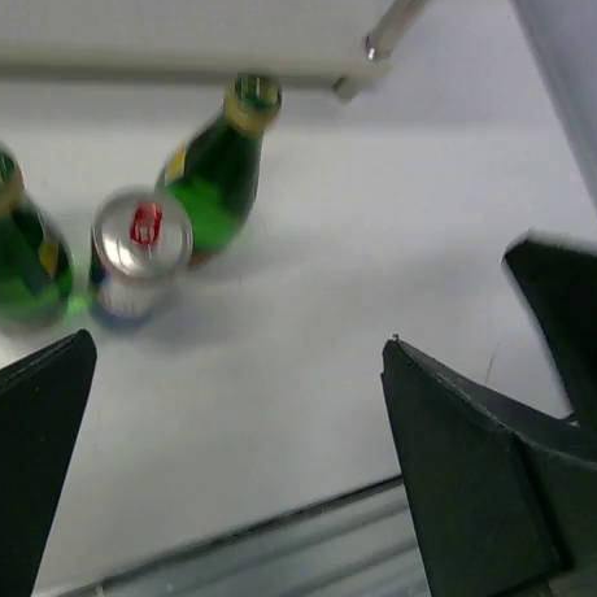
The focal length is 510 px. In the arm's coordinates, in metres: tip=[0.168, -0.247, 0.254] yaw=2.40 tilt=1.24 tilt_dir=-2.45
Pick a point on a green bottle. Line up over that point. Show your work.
Green bottle: at (210, 175)
Spot straight below the gripper: (125, 416)
Gap right in the image ≈ 0.020 m
Gap up in the image ≈ 0.125 m
Image right, in the arm's axes = (cos(yaw), sin(yaw)) = (cos(2.40), sin(2.40)) = (-0.737, 0.675)
Image up, in the arm's axes = (-sin(yaw), cos(yaw)) = (-0.675, -0.737)
Move = gap right × image right + gap up × image up = 0.020 × (-0.737, 0.675) + 0.125 × (-0.675, -0.737) = (-0.099, -0.079) m
Goal = tip + move = (0.168, -0.247) + (-0.099, -0.079) = (0.069, -0.326) m
Length of the move = √((-0.099)² + (-0.079)²) = 0.127 m
Lined up already (within 0.02 m)? 0.127 ≥ 0.02, so no
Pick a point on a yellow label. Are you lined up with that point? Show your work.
Yellow label: at (175, 165)
Spot straight below the gripper: (125, 416)
Gap right in the image ≈ 0.003 m
Gap up in the image ≈ 0.141 m
Image right, in the arm's axes = (cos(yaw), sin(yaw)) = (cos(2.40), sin(2.40)) = (-0.737, 0.675)
Image up, in the arm's axes = (-sin(yaw), cos(yaw)) = (-0.675, -0.737)
Move = gap right × image right + gap up × image up = 0.003 × (-0.737, 0.675) + 0.141 × (-0.675, -0.737) = (-0.097, -0.102) m
Goal = tip + move = (0.168, -0.247) + (-0.097, -0.102) = (0.071, -0.349) m
Length of the move = √((-0.097)² + (-0.102)²) = 0.141 m
Lined up (within 0.02 m)? 0.141 ≥ 0.02, so no
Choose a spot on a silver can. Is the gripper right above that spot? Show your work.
Silver can: at (142, 232)
Spot straight below the gripper: (125, 416)
Gap right in the image ≈ -0.016 m (measured in the arm's xy plane; from this camera angle, the point appears right of the landing spot)
Gap up in the image ≈ 0.081 m
Image right, in the arm's axes = (cos(yaw), sin(yaw)) = (cos(2.40), sin(2.40)) = (-0.737, 0.675)
Image up, in the arm's axes = (-sin(yaw), cos(yaw)) = (-0.675, -0.737)
Move = gap right × image right + gap up × image up = -0.016 × (-0.737, 0.675) + 0.081 × (-0.675, -0.737) = (-0.043, -0.070) m
Goal = tip + move = (0.168, -0.247) + (-0.043, -0.070) = (0.125, -0.317) m
Length of the move = √((-0.043)² + (-0.070)²) = 0.082 m
Lined up (within 0.02 m)? 0.082 ≥ 0.02, so no
